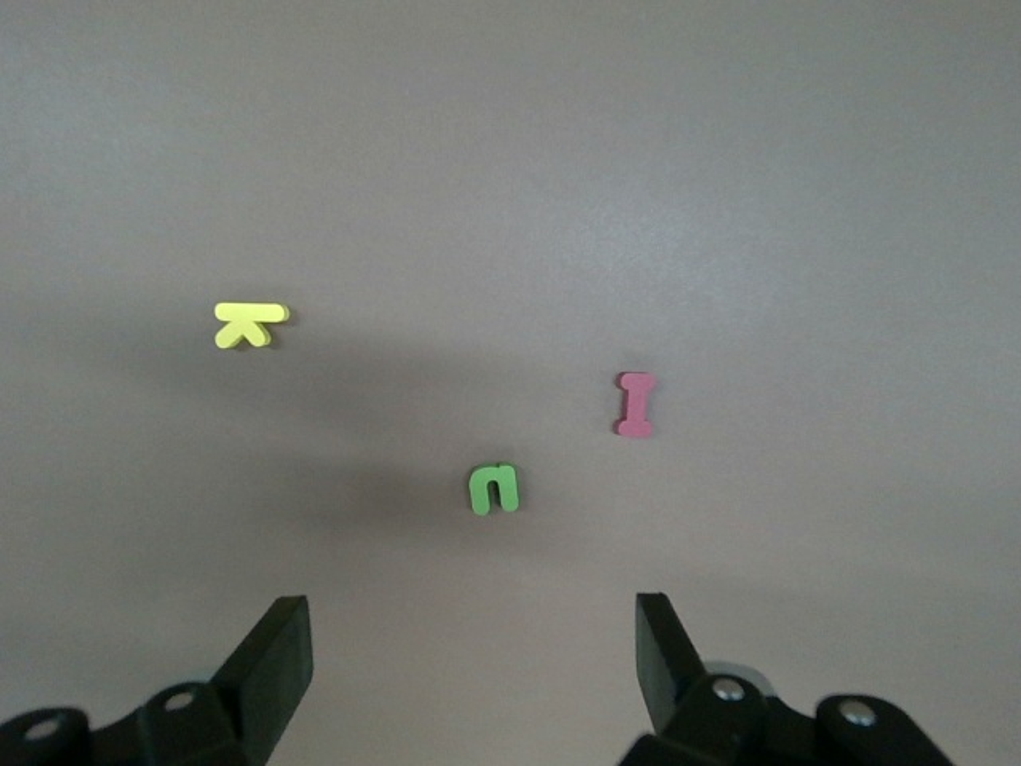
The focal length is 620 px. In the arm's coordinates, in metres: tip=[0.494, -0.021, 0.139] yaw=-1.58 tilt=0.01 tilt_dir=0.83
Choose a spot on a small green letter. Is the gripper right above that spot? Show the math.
Small green letter: pixel (501, 474)
Where the gripper would land: (490, 475)
Offset right in the picture ≈ 0.005 m
Offset up in the picture ≈ 0.000 m
Picture right, in the arm's axes = (cos(yaw), sin(yaw)) = (cos(-1.58), sin(-1.58)) = (-0.009, -1.000)
Picture up, in the arm's axes = (-sin(yaw), cos(yaw)) = (1.000, -0.009)
Move = offset right * picture right + offset up * picture up = 0.005 * (-0.009, -1.000) + 0.000 * (1.000, -0.009) = (0.000, -0.005) m
New position = tip + move = (0.494, -0.021) + (0.000, -0.005) = (0.494, -0.026) m
Length of the move = sqrt(0.000^2 + (-0.005)^2) = 0.005 m
Lined up (within 0.02 m)? 0.005 < 0.02, so yes
